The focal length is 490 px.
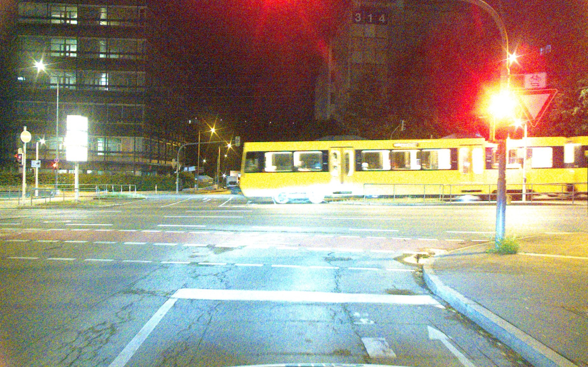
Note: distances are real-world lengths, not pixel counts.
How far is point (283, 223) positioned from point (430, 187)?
44.3 feet

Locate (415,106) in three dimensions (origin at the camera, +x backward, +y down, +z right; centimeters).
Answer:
(-5491, -783, 1300)

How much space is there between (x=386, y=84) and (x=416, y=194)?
39867 millimetres

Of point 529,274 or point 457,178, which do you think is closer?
point 529,274

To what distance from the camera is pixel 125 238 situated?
12583 mm

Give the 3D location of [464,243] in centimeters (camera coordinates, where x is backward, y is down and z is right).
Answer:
(-1249, 153, 419)

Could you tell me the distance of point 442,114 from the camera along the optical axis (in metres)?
54.3

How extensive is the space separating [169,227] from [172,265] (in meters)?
7.04

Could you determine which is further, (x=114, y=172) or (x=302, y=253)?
(x=114, y=172)

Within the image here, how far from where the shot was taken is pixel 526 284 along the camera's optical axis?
6.78 metres

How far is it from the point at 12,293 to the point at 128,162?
57407mm

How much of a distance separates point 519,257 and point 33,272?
29.1 ft

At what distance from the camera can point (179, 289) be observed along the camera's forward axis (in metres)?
6.91

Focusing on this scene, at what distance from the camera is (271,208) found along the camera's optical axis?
973 inches

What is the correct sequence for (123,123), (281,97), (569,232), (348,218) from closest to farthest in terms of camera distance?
1. (569,232)
2. (348,218)
3. (281,97)
4. (123,123)

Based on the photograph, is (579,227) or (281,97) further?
(281,97)

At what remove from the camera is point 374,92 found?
55681 mm

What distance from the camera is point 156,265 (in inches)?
342

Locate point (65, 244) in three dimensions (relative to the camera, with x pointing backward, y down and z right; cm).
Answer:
(-1126, 140, -531)

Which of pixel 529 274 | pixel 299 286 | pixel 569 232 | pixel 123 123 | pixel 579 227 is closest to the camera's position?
pixel 299 286

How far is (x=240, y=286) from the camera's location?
715 centimetres

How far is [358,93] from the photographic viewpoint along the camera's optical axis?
183 feet

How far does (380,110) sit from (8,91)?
49811 mm
